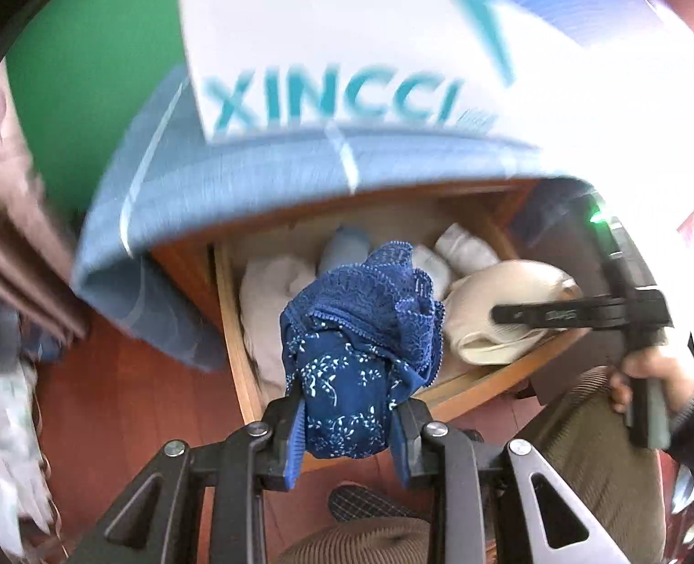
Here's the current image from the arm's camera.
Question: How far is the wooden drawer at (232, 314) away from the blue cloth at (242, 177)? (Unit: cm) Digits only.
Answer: 21.6

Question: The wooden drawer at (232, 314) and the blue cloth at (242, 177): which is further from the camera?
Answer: wooden drawer

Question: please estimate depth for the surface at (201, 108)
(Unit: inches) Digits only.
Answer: 5.4

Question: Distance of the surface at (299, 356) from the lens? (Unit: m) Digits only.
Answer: 0.097

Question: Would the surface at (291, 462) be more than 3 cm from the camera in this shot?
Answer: Yes.

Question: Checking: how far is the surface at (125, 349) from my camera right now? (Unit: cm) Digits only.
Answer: 53.0

